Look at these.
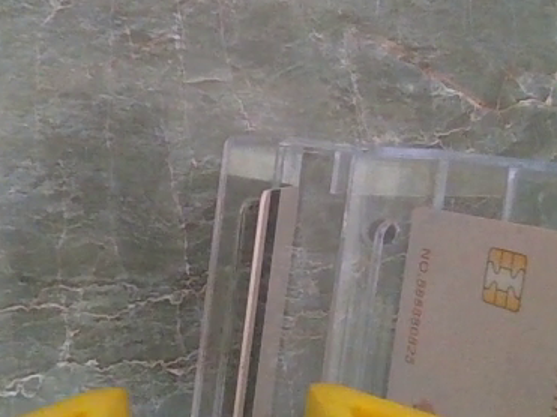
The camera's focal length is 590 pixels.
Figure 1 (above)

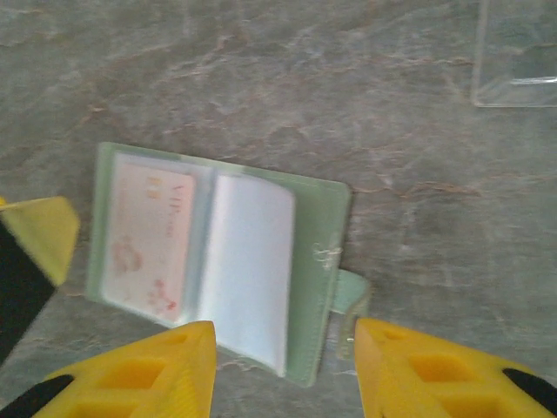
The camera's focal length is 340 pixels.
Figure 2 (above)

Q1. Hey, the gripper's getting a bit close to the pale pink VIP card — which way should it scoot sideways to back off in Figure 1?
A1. left

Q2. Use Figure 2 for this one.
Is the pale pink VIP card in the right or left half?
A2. left

